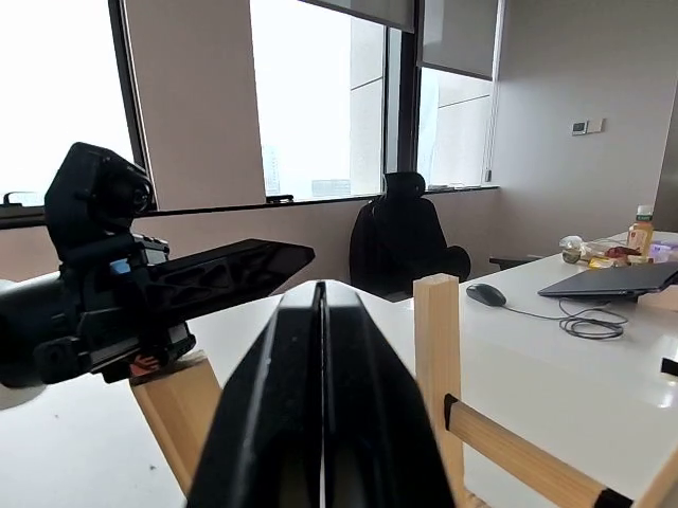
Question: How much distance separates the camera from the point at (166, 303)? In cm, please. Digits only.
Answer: 16.0

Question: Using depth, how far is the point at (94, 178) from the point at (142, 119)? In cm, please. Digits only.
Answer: 131.2

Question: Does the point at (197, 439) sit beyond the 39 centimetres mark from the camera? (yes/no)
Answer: no

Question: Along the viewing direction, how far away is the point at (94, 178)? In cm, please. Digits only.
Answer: 16.2

